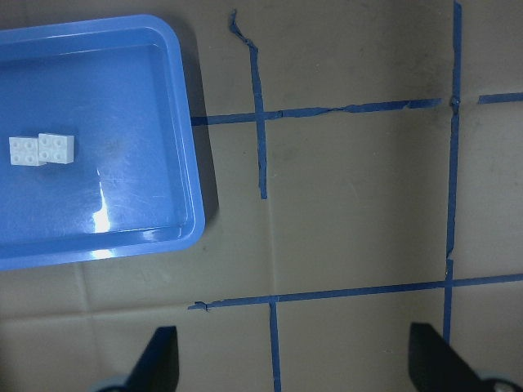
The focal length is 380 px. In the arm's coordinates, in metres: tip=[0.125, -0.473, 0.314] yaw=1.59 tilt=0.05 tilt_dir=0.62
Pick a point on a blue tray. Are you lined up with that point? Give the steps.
Blue tray: at (102, 82)
Where the gripper would land: (265, 202)
Offset right in the image ≈ -0.185 m
Offset up in the image ≈ 0.150 m
Image right, in the arm's axes = (cos(yaw), sin(yaw)) = (cos(1.59), sin(1.59)) = (-0.019, 1.000)
Image up, in the arm's axes = (-sin(yaw), cos(yaw)) = (-1.000, -0.019)
Move = offset right × image right + offset up × image up = -0.185 × (-0.019, 1.000) + 0.150 × (-1.000, -0.019) = (-0.146, -0.188) m
Goal = tip + move = (0.125, -0.473) + (-0.146, -0.188) = (-0.021, -0.661) m
Length of the move = √((-0.146)² + (-0.188)²) = 0.238 m
Lined up (within 0.02 m)? 0.238 ≥ 0.02, so no
